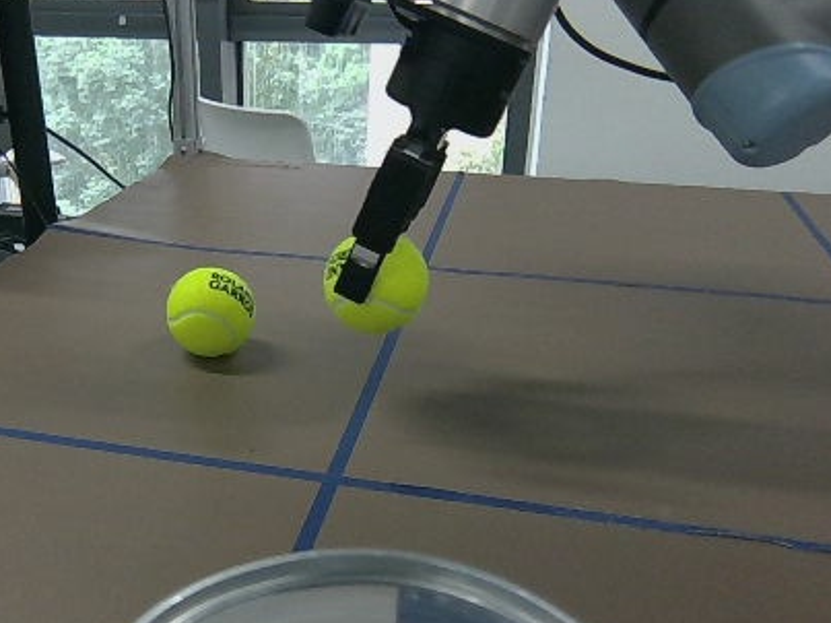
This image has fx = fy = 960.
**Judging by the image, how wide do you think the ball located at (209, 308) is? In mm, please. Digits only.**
65

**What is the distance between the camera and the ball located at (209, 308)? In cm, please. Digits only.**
71.0

